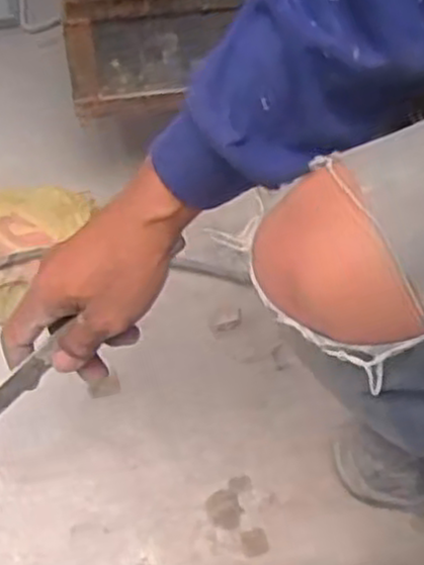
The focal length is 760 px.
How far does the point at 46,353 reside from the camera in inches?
20.75

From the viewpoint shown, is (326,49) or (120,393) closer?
(326,49)

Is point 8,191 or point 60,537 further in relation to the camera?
point 8,191

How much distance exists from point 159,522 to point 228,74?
0.431m

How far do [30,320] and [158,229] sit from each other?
108 millimetres

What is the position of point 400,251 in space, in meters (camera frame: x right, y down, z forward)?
(0.089, -0.014, 0.374)

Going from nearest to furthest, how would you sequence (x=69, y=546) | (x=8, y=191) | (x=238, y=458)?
(x=69, y=546) → (x=238, y=458) → (x=8, y=191)

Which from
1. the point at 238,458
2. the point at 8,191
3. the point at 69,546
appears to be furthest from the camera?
the point at 8,191

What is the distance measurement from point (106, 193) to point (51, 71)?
24.2 centimetres

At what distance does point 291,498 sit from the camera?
719mm

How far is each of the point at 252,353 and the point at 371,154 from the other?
0.427 m

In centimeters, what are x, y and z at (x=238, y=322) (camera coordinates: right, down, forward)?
(2.7, 4.4, 80.8)

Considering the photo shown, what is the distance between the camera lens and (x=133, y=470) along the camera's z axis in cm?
72.3

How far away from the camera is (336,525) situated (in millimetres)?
708

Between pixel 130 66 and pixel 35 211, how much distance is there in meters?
0.190

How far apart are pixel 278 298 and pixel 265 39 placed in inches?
5.49

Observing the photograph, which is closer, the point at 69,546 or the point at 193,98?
the point at 193,98

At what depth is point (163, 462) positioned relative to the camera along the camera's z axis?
2.403 feet

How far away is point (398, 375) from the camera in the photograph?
411 mm

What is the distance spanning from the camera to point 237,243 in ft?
1.430

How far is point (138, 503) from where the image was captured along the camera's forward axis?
0.704m

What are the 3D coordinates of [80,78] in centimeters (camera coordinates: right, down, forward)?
(-12.3, -18.9, 72.5)

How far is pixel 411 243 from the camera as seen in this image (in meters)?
0.373
